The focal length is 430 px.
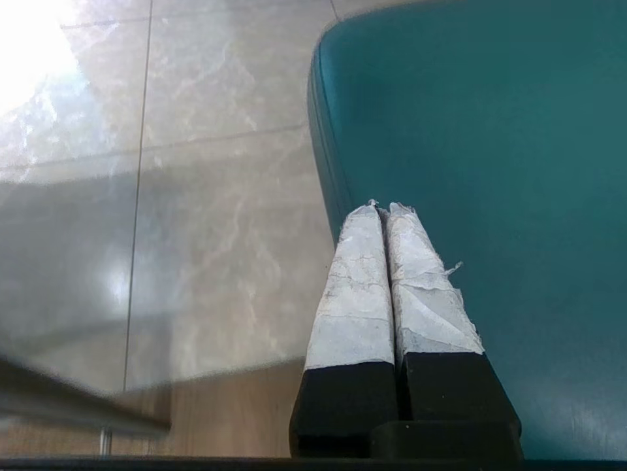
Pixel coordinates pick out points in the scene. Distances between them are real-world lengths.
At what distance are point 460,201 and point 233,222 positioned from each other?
2.692 feet

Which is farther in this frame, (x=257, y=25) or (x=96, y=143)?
(x=257, y=25)

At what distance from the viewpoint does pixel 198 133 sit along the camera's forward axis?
3.844ft

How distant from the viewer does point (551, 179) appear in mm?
239

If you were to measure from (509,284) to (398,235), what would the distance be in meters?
0.125

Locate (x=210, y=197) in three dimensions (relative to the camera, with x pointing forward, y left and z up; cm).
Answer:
(105.5, 25.0, 9.4)

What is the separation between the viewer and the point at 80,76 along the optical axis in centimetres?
131.4

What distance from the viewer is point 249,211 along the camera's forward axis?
102.6cm

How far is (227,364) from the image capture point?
83.3 cm

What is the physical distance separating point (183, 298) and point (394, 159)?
752 millimetres

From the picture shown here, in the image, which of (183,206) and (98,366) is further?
(183,206)

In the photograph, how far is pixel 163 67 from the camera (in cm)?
132.5

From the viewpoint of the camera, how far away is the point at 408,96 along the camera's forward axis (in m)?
0.278

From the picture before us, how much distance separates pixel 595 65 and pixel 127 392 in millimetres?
866

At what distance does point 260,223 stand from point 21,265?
530 millimetres

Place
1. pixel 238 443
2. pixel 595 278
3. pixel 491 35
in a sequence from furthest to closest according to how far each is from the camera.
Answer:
pixel 238 443 > pixel 491 35 > pixel 595 278

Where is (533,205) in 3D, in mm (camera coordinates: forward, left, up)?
(232, -125, 17)

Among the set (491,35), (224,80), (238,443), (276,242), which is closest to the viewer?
(491,35)

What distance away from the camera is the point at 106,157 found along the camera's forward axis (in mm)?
1135

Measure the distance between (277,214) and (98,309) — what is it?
43.2cm

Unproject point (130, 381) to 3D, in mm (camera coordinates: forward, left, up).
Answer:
(824, 348, -279)

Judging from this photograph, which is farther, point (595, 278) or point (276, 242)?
point (276, 242)

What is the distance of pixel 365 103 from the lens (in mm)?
281
